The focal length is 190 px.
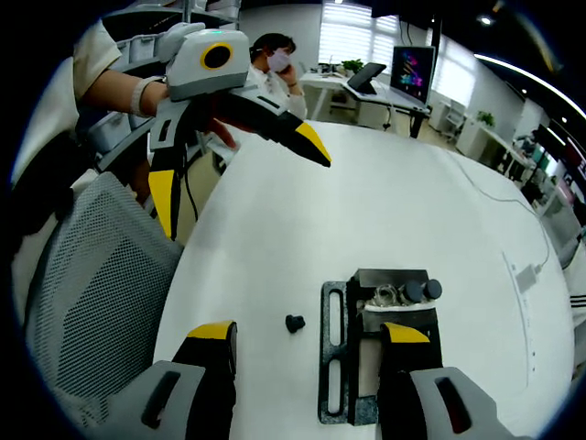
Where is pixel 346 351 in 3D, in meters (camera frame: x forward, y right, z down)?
(0.155, 0.041, 0.111)

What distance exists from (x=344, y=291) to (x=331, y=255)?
0.050 meters

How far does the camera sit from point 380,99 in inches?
18.60

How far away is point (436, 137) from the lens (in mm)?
2719

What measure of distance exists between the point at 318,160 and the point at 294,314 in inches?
5.99

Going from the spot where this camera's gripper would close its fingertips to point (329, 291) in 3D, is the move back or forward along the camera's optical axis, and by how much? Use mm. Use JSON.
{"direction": "forward", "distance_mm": 69}

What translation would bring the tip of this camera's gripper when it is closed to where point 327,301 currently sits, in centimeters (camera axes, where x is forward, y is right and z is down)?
(6.3, 2.1, 0.8)

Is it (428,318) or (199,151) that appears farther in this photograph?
(199,151)

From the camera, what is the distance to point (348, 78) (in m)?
1.880

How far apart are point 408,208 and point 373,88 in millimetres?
497

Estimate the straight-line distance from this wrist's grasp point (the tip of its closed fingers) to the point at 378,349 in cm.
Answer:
7.5

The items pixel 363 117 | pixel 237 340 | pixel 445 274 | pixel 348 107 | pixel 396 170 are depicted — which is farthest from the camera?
pixel 348 107

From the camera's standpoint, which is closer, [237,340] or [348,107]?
[237,340]

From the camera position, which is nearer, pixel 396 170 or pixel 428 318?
pixel 428 318

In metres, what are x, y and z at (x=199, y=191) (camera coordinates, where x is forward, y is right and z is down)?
(1.394, -0.845, -0.337)

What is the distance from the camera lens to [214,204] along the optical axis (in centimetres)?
27.8

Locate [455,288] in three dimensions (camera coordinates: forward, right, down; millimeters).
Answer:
(199, 211, 77)

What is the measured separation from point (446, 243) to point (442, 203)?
111mm

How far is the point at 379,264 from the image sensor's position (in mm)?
223

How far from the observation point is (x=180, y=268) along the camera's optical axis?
20.7 centimetres

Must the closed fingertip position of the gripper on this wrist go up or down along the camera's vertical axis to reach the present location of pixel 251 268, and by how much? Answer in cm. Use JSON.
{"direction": "up", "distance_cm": 2.1}

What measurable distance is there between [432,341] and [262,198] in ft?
0.976

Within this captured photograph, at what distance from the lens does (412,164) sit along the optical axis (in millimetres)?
394

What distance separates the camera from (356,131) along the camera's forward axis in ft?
1.610

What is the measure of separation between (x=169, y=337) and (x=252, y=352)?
9.6 centimetres

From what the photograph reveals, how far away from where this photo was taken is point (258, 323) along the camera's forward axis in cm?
17.5

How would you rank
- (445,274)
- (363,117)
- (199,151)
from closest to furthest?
(445,274) → (199,151) → (363,117)
